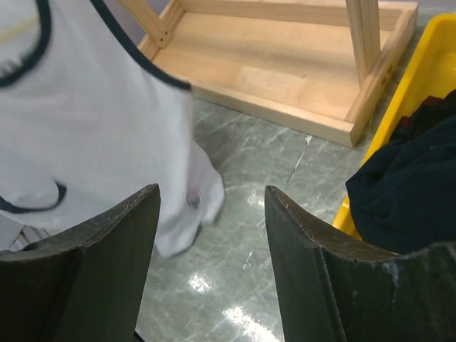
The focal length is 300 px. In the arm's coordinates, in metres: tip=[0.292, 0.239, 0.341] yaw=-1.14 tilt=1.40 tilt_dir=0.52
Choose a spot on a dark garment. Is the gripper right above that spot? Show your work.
Dark garment: pixel (406, 191)
Spot straight below the gripper: (332, 274)
Offset right in the image: about 0.104 m
Offset up in the image: about 0.062 m
Image right, in the arm's axes = (cos(yaw), sin(yaw)) = (cos(-1.14), sin(-1.14)) = (0.418, -0.909)
Image up, in the arm's axes = (-sin(yaw), cos(yaw)) = (0.909, 0.418)
Move = offset right * image right + offset up * image up = 0.104 * (0.418, -0.909) + 0.062 * (0.909, 0.418) = (0.100, -0.069) m
Target = tip + move = (0.292, 0.239) + (0.100, -0.069) = (0.392, 0.170) m
Length of the move = sqrt(0.100^2 + (-0.069)^2) = 0.121 m
Lined up (within 0.02 m)? 0.121 >= 0.02, so no
